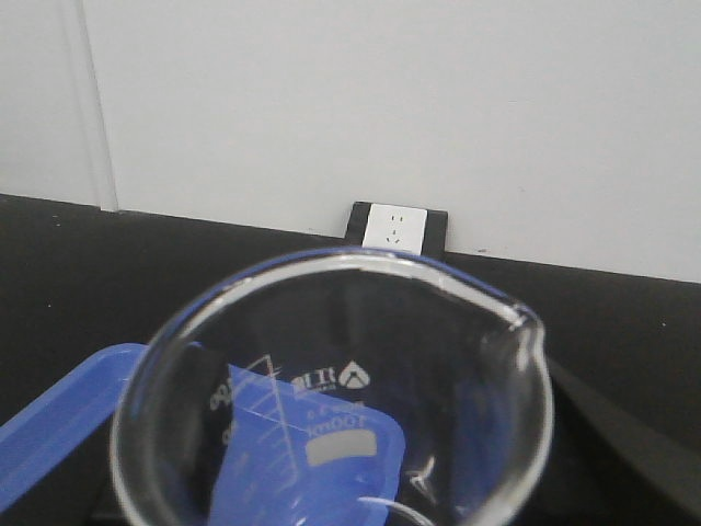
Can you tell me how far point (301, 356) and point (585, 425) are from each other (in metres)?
0.06

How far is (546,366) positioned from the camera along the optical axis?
10.4cm

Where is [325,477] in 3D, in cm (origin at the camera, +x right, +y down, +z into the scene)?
(-0.5, 5.3, 12.4)

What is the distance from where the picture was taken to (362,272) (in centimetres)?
11.4

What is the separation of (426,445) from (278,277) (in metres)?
0.05

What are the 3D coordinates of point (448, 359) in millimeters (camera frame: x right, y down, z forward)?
(20, 24, 112)

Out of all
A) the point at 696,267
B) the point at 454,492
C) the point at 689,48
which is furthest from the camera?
the point at 696,267

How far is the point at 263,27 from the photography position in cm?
78.5

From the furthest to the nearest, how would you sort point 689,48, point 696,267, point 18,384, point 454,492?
point 696,267
point 689,48
point 18,384
point 454,492

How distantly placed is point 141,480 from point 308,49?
0.77m

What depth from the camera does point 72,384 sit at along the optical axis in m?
0.52

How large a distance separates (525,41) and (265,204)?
466mm

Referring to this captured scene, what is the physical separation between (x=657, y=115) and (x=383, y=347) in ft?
2.46

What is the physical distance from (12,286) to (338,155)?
0.49m

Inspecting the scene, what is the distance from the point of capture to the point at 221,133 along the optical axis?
87.1cm

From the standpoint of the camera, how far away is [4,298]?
2.300 feet

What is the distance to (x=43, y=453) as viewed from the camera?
18.87 inches

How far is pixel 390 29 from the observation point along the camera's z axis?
748 mm

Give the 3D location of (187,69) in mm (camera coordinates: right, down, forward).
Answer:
(-249, -271, 838)

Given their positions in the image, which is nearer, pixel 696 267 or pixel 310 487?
pixel 310 487

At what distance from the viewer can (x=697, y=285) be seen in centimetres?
79.6

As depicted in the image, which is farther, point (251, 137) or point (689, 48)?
point (251, 137)

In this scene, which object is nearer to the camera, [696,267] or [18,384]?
[18,384]
